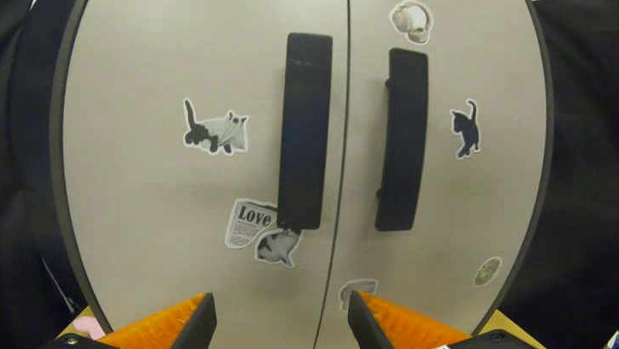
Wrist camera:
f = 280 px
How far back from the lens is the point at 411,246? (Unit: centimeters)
24.3 centimeters.
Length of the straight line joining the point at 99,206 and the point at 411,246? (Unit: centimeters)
28.8 centimeters.
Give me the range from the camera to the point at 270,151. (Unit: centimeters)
20.3 centimeters.
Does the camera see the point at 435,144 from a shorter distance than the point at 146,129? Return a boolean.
False
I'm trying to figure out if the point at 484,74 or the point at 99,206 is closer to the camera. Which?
The point at 99,206.
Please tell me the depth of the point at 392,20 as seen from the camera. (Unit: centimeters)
19.2 centimeters.
